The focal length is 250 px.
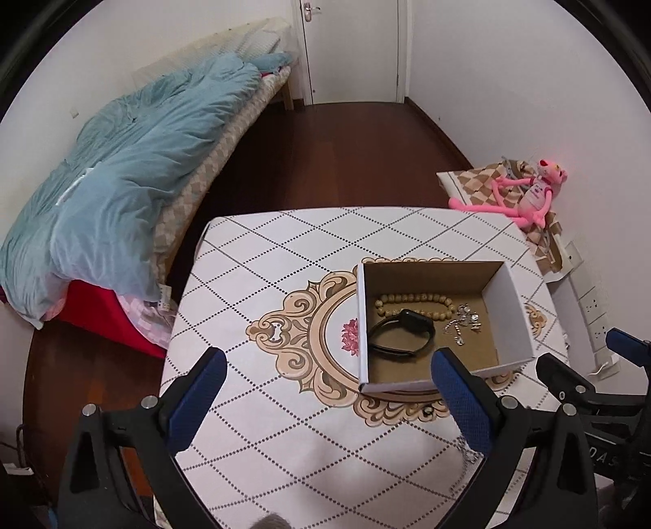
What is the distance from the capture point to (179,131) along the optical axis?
47.3cm

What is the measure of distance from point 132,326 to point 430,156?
1622mm

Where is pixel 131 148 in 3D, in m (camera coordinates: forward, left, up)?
(0.373, 0.438, 0.285)

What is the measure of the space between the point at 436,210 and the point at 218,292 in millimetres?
374

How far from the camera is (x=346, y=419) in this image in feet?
0.76

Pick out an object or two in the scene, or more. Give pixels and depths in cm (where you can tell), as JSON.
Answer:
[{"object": "open cardboard box", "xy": [511, 303], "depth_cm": 22.6}, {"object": "small silver chain", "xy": [464, 324]}, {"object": "blue duvet", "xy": [122, 171]}, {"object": "wooden bead bracelet", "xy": [411, 303]}, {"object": "table", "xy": [285, 261], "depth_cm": 35.3}, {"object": "black band", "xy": [401, 336]}]

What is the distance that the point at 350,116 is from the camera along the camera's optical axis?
1.72 meters

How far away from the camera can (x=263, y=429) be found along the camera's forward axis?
0.23m

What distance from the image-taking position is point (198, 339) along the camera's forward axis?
29.1 centimetres

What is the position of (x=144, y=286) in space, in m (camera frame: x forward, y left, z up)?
(0.343, 0.311, -0.017)

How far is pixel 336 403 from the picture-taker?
9.54 inches

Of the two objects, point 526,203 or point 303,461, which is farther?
point 526,203

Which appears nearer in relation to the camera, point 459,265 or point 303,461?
point 303,461

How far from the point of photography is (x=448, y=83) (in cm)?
107.2

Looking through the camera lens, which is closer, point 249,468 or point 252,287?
point 249,468

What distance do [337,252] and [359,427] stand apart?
0.23 m

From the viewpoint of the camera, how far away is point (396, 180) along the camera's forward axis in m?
1.18

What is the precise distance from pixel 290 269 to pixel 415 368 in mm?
208
